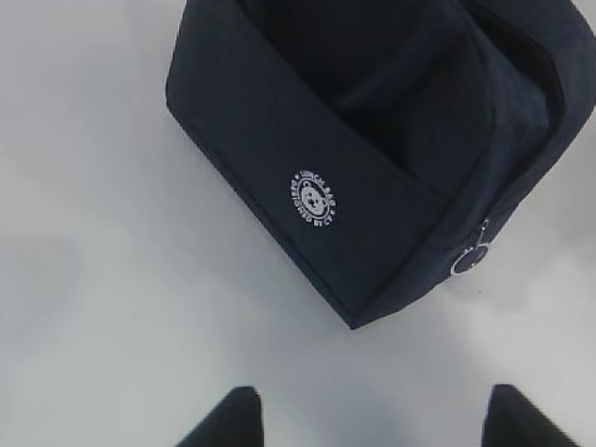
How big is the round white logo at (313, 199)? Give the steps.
True size ≈ 3.4 cm
Edges: (299, 171), (327, 226)
Size in pixels = √((327 − 299)² + (226 − 171)²) = 62 px
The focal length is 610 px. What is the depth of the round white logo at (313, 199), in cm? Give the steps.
Depth = focal length × true size ÷ size in pixels = 610 × 3.4 ÷ 62 = 33.5 cm
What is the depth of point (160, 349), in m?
0.350
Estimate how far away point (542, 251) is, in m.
0.471
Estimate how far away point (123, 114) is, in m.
0.418
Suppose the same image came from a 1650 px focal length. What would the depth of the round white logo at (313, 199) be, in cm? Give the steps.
Depth = focal length × true size ÷ size in pixels = 1650 × 3.4 ÷ 62 = 90.5 cm
